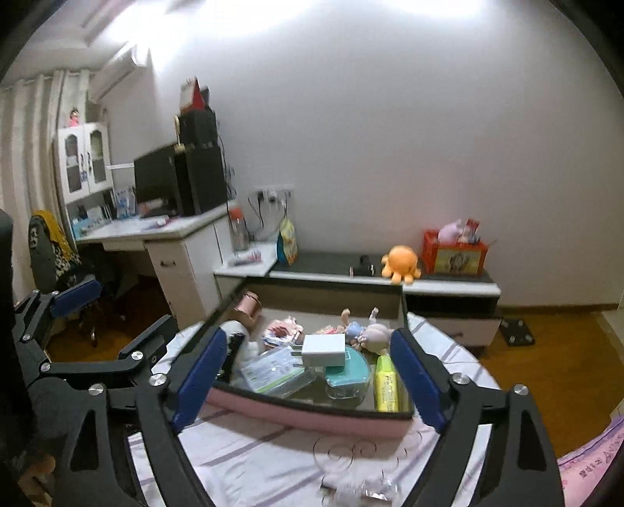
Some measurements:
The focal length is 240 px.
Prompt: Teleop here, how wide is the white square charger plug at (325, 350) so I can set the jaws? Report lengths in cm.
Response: Approx. 4.9 cm.

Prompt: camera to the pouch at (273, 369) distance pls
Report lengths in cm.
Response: Approx. 26.6 cm.

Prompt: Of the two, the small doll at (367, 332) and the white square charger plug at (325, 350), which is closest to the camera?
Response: The white square charger plug.

